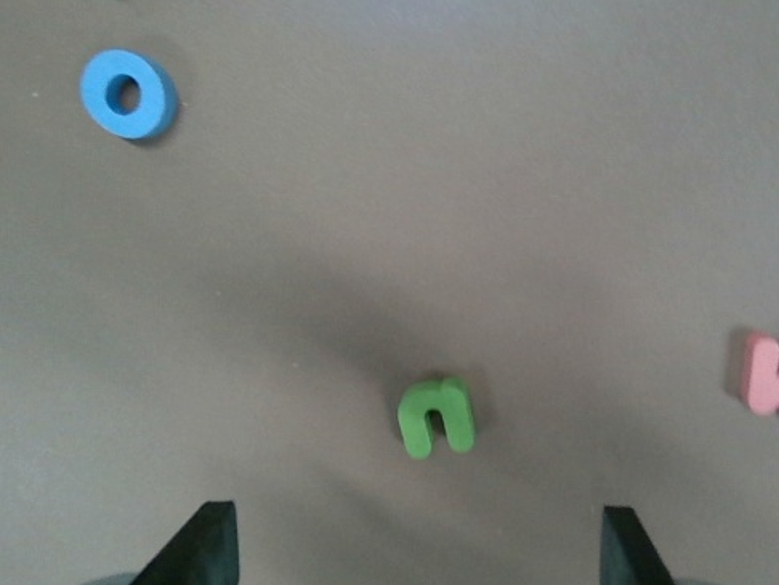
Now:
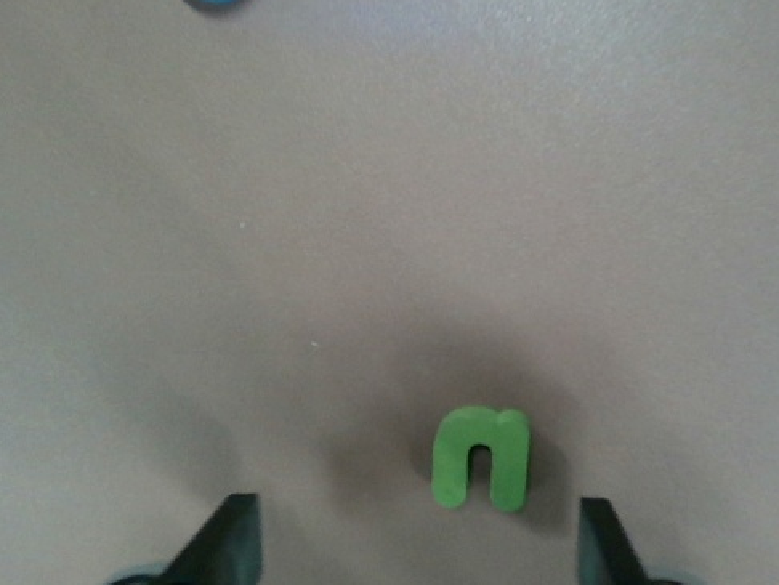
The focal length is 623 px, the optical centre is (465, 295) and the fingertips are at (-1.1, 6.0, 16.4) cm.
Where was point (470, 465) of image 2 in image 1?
[428, 425]
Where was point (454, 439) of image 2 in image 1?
[412, 409]
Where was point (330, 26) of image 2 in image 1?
[242, 133]
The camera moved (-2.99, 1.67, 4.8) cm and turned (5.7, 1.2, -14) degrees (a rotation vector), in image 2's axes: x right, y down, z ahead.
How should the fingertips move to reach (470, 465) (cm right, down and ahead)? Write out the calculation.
Same point in image 1: (428, 425)
Lens distortion: small
With the camera's turn undone = (428, 425) rotated by (-5.7, -1.2, 14) degrees = (375, 476)
Parallax in x = 375 - 470 = -95 px
Pixels from centre = 375 - 465 = -90 px
Depth = (focal length · move right - pixels from centre · move ahead) / parallax = (623 · (-2.99) - (-90) · 4.8) / (-95) = (-1862.77 - (-432)) / (-95) = -1430.77 / (-95) = 15.1 cm
Right of the camera = (x - centre x) · depth / focal length = (470 - 465) · 15.1 / 623 = 0.1 cm
Down from the camera = (y - centre y) · depth / focal length = (465 - 295) · 15.1 / 623 = 4.1 cm
From the fingertips = (right, down, depth) - fingertips = (0.1, 4.1, 15.1) - (-1.1, 6.0, 16.4) = (1.2, -1.9, -1.3) cm
Between the fingers? no
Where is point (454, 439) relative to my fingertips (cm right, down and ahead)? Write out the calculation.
Same point in image 1: (412, 409)
Lens distortion: small
With the camera's turn undone = (412, 409) rotated by (-5.7, -1.2, 14) degrees = (363, 456)
Parallax in x = 363 - 454 = -91 px
Pixels from centre = 363 - 465 = -102 px
Depth = (focal length · move right - pixels from centre · move ahead) / parallax = (623 · (-2.99) - (-102) · 4.8) / (-91) = (-1862.77 - (-489.6)) / (-91) = -1373.17 / (-91) = 15.1 cm
Right of the camera = (x - centre x) · depth / focal length = (454 - 465) · 15.1 / 623 = -0.3 cm
Down from the camera = (y - centre y) · depth / focal length = (439 - 295) · 15.1 / 623 = 3.5 cm
From the fingertips = (right, down, depth) - fingertips = (-0.3, 3.5, 15.1) - (-1.1, 6.0, 16.4) = (0.8, -2.5, -1.3) cm
Between the fingers? no
